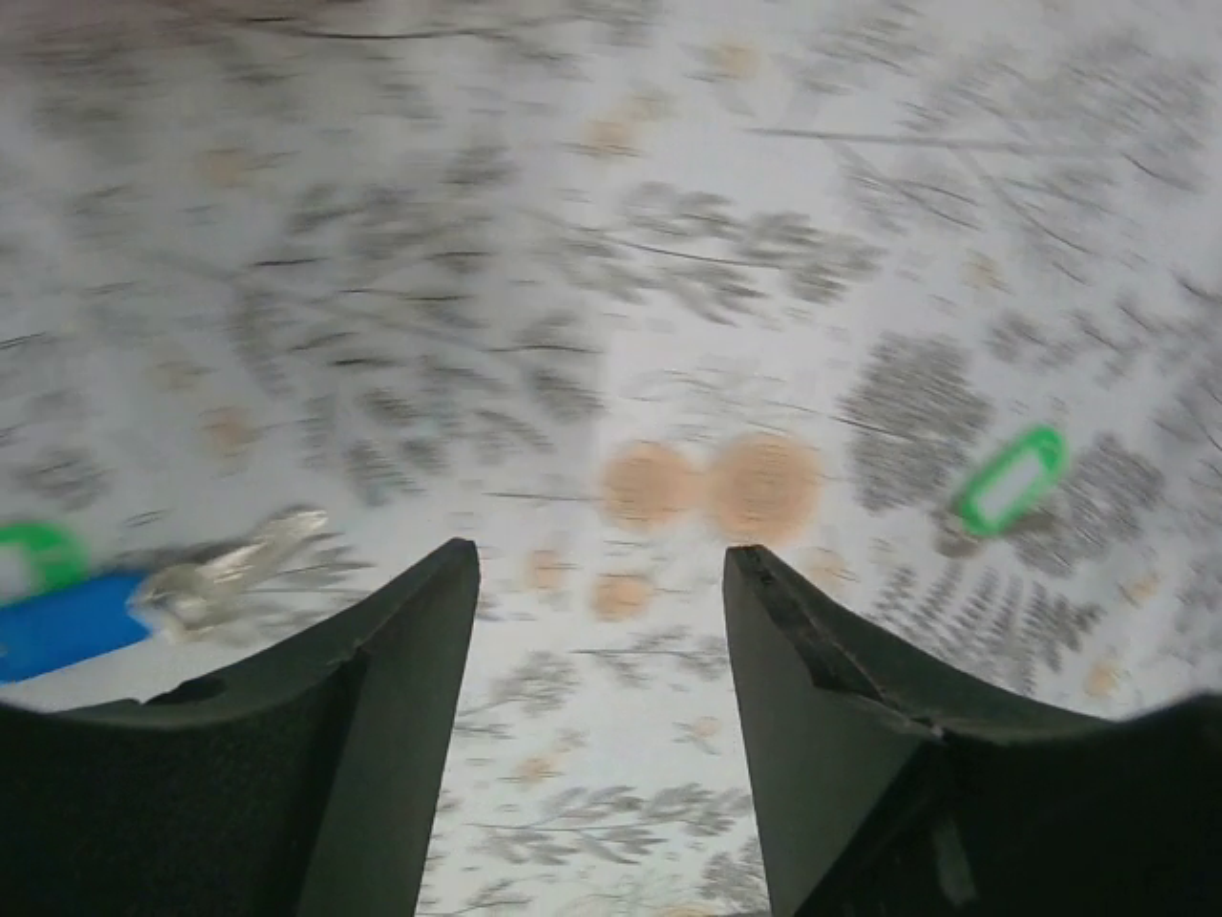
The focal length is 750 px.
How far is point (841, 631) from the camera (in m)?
0.097
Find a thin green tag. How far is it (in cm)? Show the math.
Position in the image: (1033, 463)
Endpoints: (964, 524), (1063, 439)
Apparent size = sqrt((1063 - 964)^2 + (524 - 439)^2) = 130 px
Physical size: about 4.9 cm
Distance = focal length * physical size / apparent size = 750 * 4.9 / 130 = 28.3 cm
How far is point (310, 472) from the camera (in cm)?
20.7
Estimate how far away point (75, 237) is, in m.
0.177
